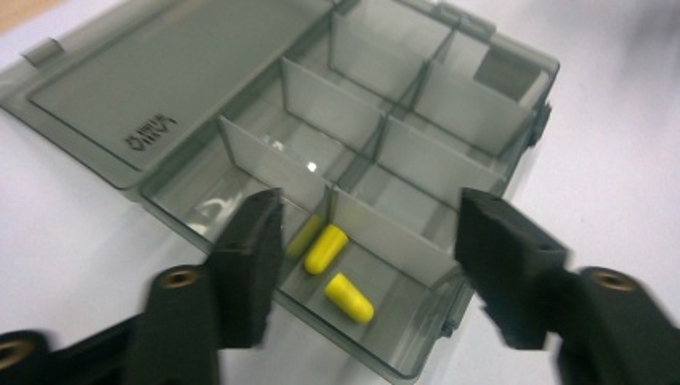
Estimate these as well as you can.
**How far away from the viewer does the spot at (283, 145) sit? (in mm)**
206mm

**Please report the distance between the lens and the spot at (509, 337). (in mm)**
77mm

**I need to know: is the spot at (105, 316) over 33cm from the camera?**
No

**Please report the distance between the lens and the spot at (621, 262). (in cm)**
19.5cm

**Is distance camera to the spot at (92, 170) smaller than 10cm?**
No

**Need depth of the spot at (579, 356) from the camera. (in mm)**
61mm

